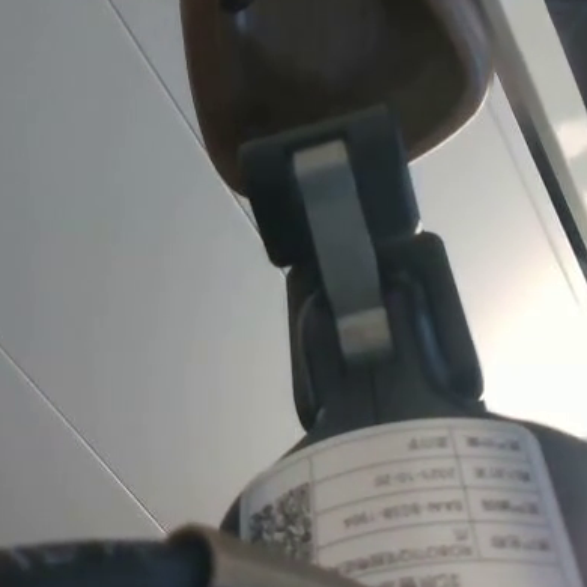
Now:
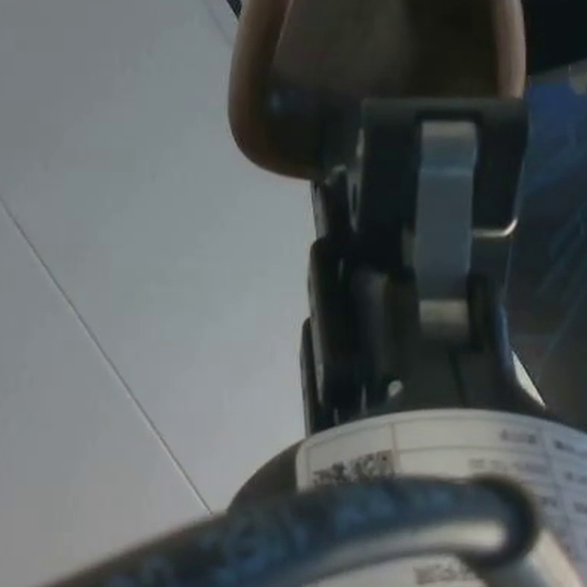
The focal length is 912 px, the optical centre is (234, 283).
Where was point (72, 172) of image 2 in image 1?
out of view
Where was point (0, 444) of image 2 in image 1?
[1, 101]
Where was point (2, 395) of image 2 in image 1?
out of view
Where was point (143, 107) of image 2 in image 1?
out of view
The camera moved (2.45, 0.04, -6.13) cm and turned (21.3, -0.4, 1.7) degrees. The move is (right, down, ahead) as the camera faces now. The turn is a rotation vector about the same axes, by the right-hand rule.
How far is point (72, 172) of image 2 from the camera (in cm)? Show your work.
In image 1: out of view, so can't triangulate
Estimated depth: about 112.4 cm
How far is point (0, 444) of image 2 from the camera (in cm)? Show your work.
In image 1: (1, 101)
Lens distortion: small
Without the rotation = (1, 101) rotated by (-21.3, 0.4, -1.7) degrees = (8, 451)
Shift in x = 8 - 0 = 8 px, too small to triangulate
Estimated depth: about 111.3 cm
